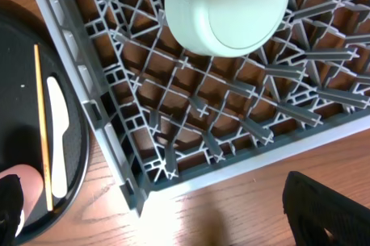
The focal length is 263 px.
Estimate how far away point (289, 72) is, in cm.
32.2
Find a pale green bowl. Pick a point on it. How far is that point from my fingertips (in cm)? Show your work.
Where the fingertips would meet: at (149, 195), depth ≈ 9.5 cm
Pale green bowl: at (227, 0), depth ≈ 21.8 cm
Ahead = object depth - fingertip depth = 21.8 - 9.5 = 12.3 cm
Right of the fingertips ≈ 6.5 cm
Down from the fingertips ≈ -11.8 cm
Straight-line distance = sqrt(ahead^2 + right^2 + down^2) = sqrt(12.3^2 + 6.5^2 + (-11.8)^2) = 18.2 cm
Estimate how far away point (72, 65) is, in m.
0.259
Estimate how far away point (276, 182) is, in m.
0.376
